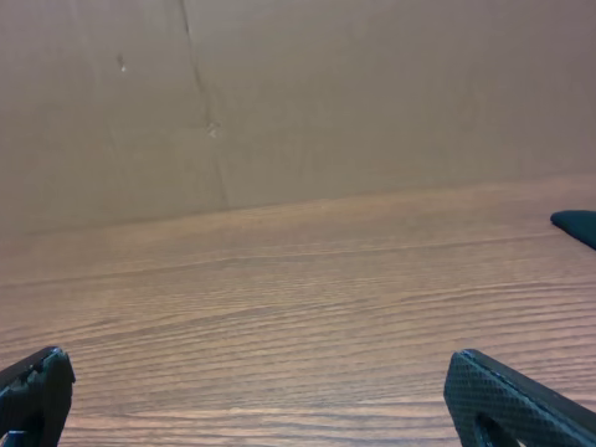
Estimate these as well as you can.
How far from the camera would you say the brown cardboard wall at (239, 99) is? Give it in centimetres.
The depth is 55.7 cm.
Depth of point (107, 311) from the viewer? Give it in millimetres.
Its depth is about 430 mm.
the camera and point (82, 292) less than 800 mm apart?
yes
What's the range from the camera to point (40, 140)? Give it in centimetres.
It's 57.0 cm away.
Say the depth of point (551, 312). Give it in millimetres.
Point (551, 312) sits about 368 mm away.
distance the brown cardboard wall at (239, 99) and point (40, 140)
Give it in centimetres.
The distance is about 31.0 cm.
